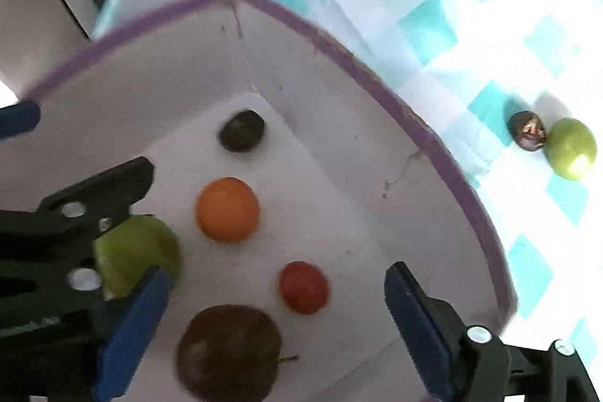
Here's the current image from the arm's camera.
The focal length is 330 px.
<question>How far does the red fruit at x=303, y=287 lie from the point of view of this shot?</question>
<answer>0.196 m</answer>
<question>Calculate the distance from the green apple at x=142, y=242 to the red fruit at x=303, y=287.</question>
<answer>0.104 m</answer>
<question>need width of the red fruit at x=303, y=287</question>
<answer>0.031 m</answer>
